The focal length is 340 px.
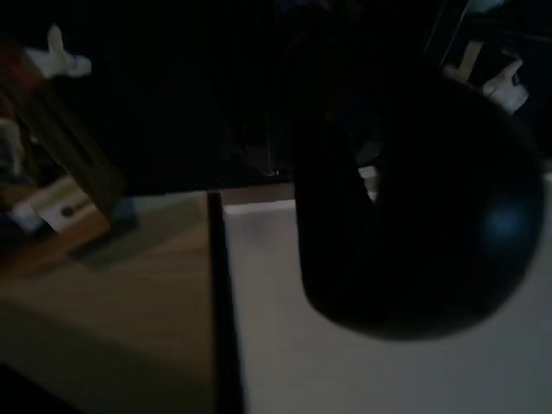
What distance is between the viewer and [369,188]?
85 millimetres

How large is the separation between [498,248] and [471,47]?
73.4 cm

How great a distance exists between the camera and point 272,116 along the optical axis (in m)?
0.074

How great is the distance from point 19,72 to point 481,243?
0.596m

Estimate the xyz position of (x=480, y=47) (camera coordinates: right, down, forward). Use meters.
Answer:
(0.375, -0.302, 0.624)

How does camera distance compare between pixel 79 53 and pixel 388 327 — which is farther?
pixel 79 53

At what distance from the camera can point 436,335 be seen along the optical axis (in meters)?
0.047

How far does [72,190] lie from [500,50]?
2.604ft

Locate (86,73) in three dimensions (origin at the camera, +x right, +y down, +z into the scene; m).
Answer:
(-0.296, -0.217, 0.533)

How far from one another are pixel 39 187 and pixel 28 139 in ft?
0.259

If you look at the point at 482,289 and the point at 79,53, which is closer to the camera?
the point at 482,289

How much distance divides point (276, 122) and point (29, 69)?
57.6 cm

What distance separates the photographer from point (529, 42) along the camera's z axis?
2.086 feet

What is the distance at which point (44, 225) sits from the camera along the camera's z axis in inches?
22.92

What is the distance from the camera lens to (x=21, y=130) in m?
0.512

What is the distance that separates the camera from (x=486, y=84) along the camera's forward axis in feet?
2.160

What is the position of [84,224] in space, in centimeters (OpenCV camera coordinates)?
(-30.4, 1.9, 54.3)

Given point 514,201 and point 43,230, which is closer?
point 514,201

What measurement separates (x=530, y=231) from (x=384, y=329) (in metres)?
0.023

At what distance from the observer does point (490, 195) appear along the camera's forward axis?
0.201 ft

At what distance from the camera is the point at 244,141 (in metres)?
0.080
